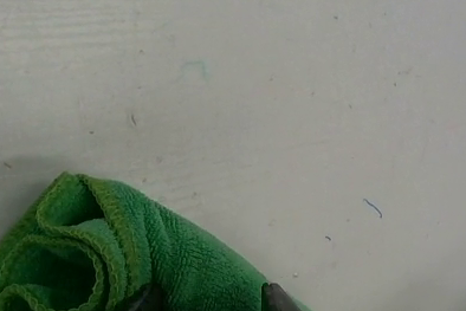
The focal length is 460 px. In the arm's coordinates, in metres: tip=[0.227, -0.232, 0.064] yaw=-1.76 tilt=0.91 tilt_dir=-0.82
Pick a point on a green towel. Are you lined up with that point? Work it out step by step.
Green towel: at (92, 240)
Going straight down, the gripper lands at: (210, 289)
Offset right in the image: about -0.034 m
Offset up in the image: about 0.019 m
Image right, in the arm's axes = (cos(yaw), sin(yaw)) = (cos(-1.76), sin(-1.76)) = (-0.188, -0.982)
Image up, in the arm's axes = (-sin(yaw), cos(yaw)) = (0.982, -0.188)
Move = offset right * image right + offset up * image up = -0.034 * (-0.188, -0.982) + 0.019 * (0.982, -0.188) = (0.025, 0.030) m
Goal = tip + move = (0.227, -0.232) + (0.025, 0.030) = (0.252, -0.202) m
Distance to move = sqrt(0.025^2 + 0.030^2) = 0.039 m
Lined up (within 0.02 m)? 0.039 >= 0.02, so no
